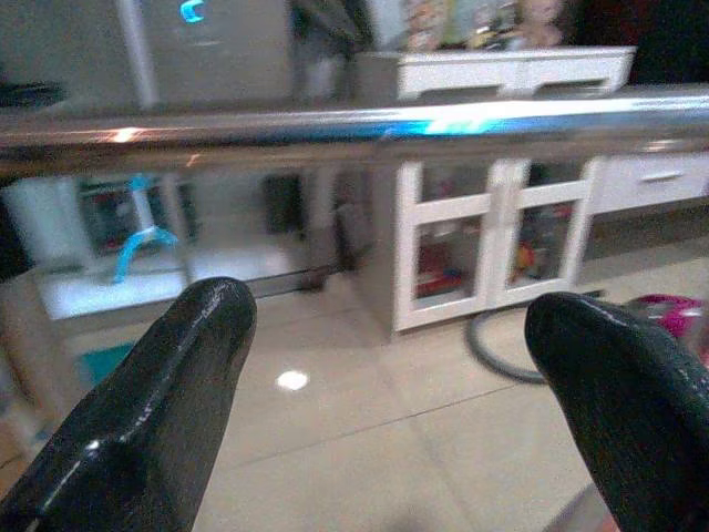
**Question:** Which is at less depth: point x=368, y=513 or point x=192, y=379?
**Answer:** Point x=192, y=379.

**Question:** Work out how far point x=691, y=410 is from the camera's viewpoint. [meters]
**Answer:** Approximately 0.062 meters.

**Question:** Guess how far point x=491, y=227 is from the lens. [meters]
**Answer:** Approximately 1.295 meters.

**Question:** How far away does point x=593, y=460 sit from the point where this was shot, in meters?
**Answer:** Approximately 0.082 meters.

**Question:** Given 0.05 meters, is point x=575, y=416 nearer the camera than that? Yes or no?
**Answer:** No.

**Question:** What depth would a depth sensor at the camera report for point x=404, y=507, in meters?
**Answer:** Approximately 0.954 meters.

